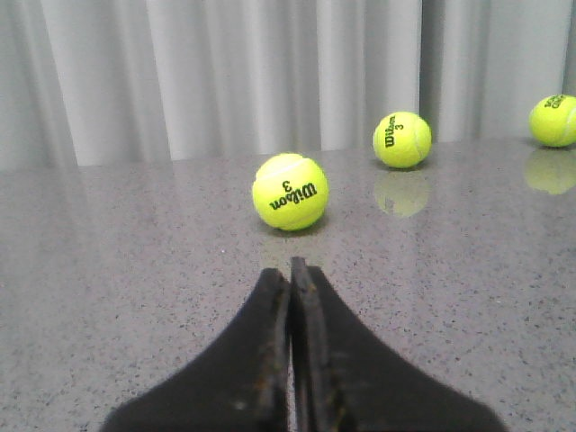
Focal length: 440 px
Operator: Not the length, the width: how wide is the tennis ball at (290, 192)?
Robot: Roughly 6.7 cm
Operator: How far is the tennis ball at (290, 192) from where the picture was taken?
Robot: Roughly 36.3 cm
